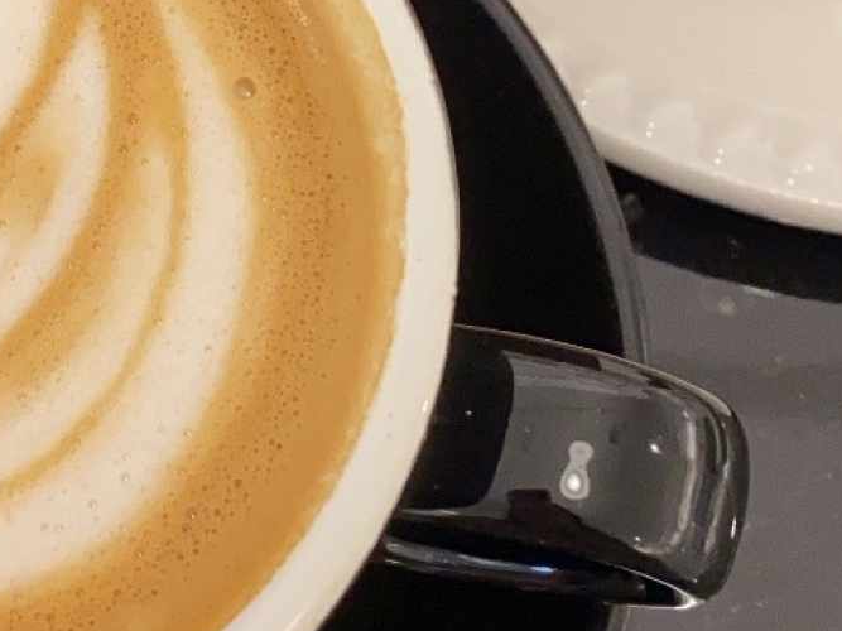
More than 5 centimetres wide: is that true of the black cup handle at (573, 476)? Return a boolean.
False
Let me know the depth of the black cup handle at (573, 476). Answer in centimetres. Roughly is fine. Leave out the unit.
24
